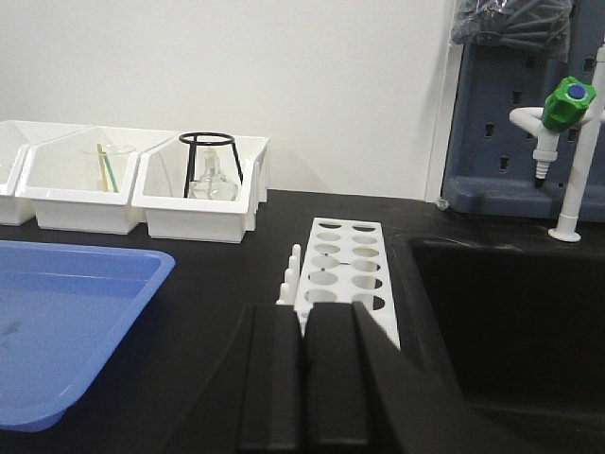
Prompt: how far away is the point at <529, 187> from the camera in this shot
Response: 32.0 inches from the camera.

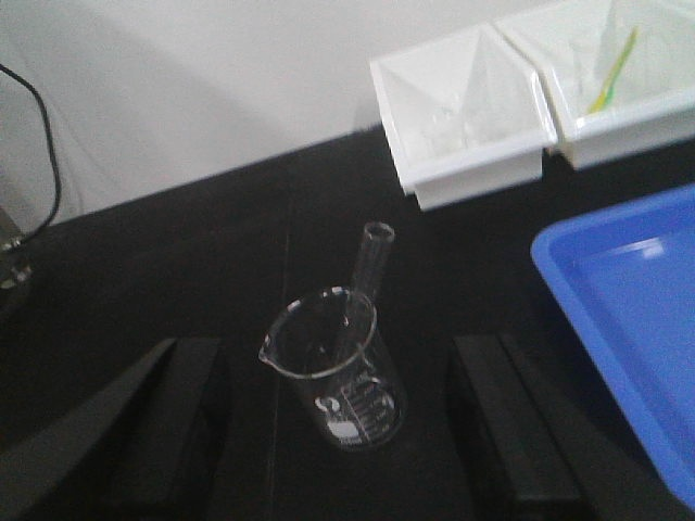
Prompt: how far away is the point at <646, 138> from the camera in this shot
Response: 21.1 inches from the camera.

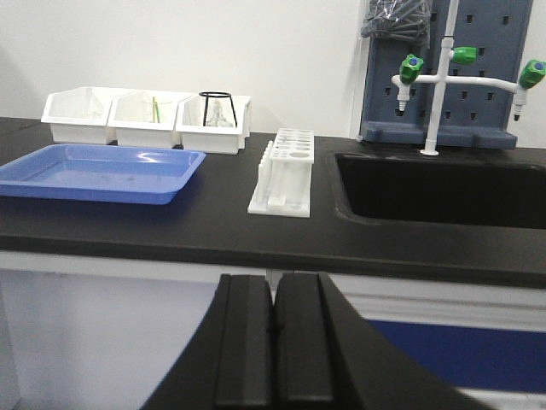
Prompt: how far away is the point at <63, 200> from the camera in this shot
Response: 27.3 inches from the camera.

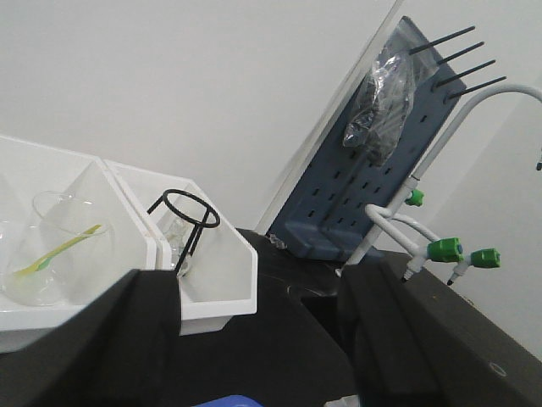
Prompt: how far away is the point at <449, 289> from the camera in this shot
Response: 55.9 inches from the camera.

